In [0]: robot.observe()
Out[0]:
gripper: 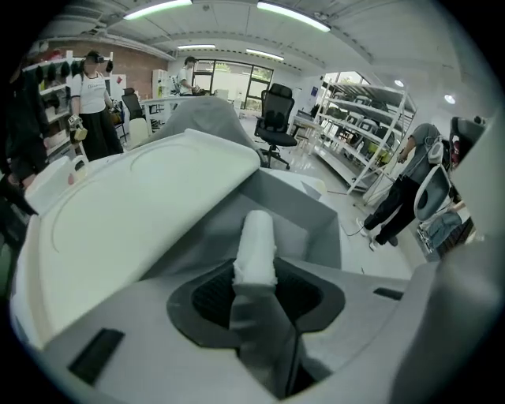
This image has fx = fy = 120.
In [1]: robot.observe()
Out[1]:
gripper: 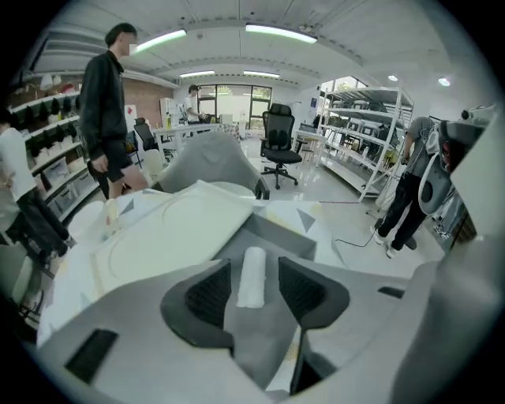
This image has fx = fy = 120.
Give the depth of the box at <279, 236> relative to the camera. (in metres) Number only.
0.21
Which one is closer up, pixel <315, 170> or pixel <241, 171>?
pixel <241, 171>
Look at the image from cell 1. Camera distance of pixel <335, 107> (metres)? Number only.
2.08
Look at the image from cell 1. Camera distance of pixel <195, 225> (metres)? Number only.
0.17
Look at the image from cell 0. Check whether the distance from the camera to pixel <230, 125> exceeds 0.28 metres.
yes
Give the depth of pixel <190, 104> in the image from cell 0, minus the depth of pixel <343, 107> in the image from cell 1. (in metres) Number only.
-1.45
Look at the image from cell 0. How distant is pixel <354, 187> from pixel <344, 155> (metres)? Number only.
2.00
